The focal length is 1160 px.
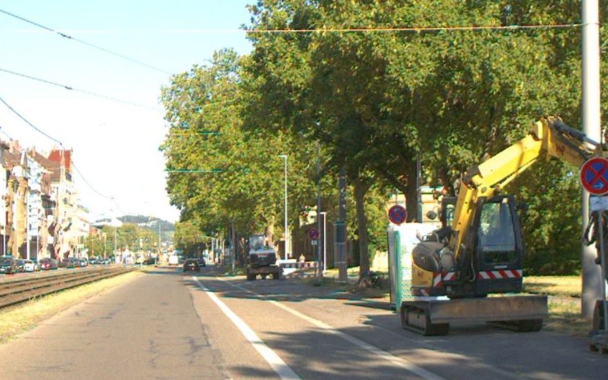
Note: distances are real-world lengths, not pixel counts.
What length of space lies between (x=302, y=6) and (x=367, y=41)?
15.1 metres

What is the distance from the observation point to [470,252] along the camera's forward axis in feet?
77.9

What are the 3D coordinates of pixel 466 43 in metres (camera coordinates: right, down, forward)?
(4.07, -3.53, 30.12)

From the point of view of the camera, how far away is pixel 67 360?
17052 mm

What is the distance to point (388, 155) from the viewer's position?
4208 centimetres

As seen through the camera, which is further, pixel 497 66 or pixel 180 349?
pixel 497 66

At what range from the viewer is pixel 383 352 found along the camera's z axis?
20365mm

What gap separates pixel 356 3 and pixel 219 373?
17.5 meters

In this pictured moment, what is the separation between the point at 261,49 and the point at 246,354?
90.3 ft

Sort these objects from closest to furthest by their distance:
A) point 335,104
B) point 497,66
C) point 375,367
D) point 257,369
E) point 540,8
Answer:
point 257,369, point 375,367, point 497,66, point 540,8, point 335,104

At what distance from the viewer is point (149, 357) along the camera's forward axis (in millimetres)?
17713

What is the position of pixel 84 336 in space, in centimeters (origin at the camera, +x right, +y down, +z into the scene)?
(-421, 269, 2196)

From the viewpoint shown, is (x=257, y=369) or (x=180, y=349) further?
(x=180, y=349)

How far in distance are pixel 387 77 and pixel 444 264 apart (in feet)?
27.8

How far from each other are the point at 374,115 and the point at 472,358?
2014cm

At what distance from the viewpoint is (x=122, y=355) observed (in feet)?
58.7

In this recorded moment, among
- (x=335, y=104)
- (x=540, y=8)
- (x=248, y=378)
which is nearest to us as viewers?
(x=248, y=378)

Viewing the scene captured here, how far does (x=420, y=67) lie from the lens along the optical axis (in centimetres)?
2963

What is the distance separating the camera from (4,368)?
15.6 metres

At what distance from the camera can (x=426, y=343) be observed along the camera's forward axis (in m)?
21.0

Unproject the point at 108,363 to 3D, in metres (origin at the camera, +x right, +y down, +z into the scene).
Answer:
(-2.84, 2.41, 16.60)

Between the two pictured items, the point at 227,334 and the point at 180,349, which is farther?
the point at 227,334

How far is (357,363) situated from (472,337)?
191 inches
